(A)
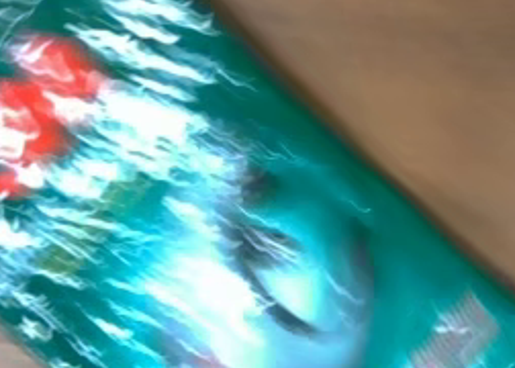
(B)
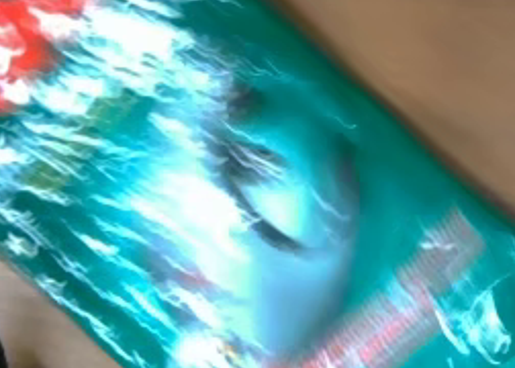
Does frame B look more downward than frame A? yes
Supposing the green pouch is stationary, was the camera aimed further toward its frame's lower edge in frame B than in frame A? yes
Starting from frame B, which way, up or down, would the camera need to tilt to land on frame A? up
